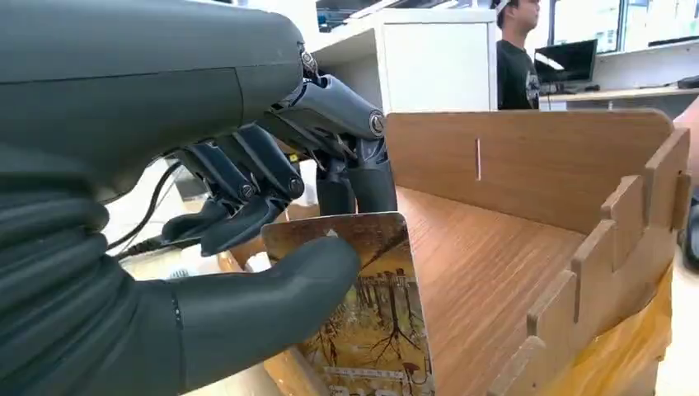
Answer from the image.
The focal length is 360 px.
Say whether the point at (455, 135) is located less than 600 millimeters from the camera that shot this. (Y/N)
Y

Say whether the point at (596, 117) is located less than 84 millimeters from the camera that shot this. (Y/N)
N

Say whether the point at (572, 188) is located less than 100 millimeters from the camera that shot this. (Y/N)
N

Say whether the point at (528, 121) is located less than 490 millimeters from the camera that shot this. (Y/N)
Y

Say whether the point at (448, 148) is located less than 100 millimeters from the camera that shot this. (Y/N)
N

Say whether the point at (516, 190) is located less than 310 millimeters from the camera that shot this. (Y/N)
Y

